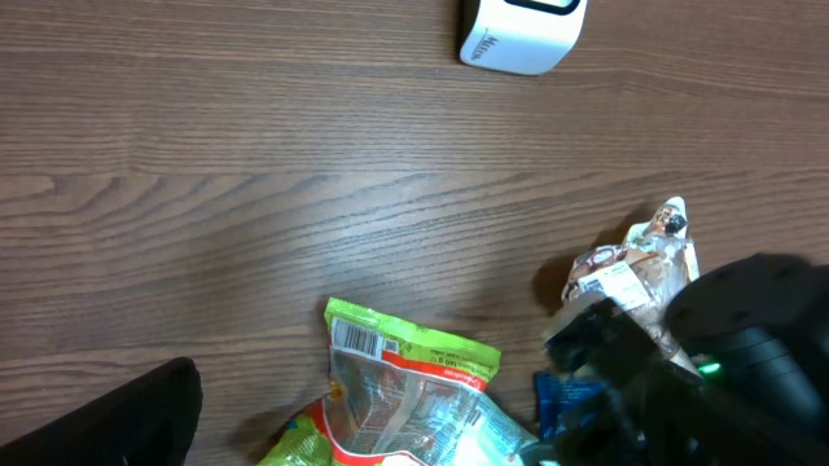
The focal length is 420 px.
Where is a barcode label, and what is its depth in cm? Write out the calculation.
Pixel: (358, 341)
Edges: (332, 331), (381, 348)
Size in the image = √((381 - 332)² + (348 - 331)²) = 52 px
Physical size ≈ 3.7 cm
Distance = focal length × physical size / size in the image = 420 × 3.7 / 52 = 29.9 cm
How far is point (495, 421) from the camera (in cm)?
33.8
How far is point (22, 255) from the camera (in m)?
0.284
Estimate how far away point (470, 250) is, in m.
0.368
